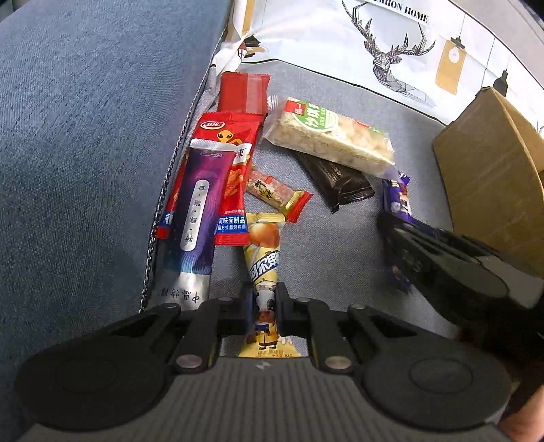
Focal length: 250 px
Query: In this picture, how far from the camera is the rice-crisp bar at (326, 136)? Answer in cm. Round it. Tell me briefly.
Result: From the lens, the rice-crisp bar at (326, 136) is about 19 cm away.
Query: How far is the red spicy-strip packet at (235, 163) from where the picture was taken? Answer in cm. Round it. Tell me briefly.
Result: In camera coordinates, the red spicy-strip packet at (235, 163) has a depth of 19 cm.
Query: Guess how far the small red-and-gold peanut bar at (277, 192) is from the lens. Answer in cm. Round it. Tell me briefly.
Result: The camera is separated from the small red-and-gold peanut bar at (277, 192) by 20 cm.
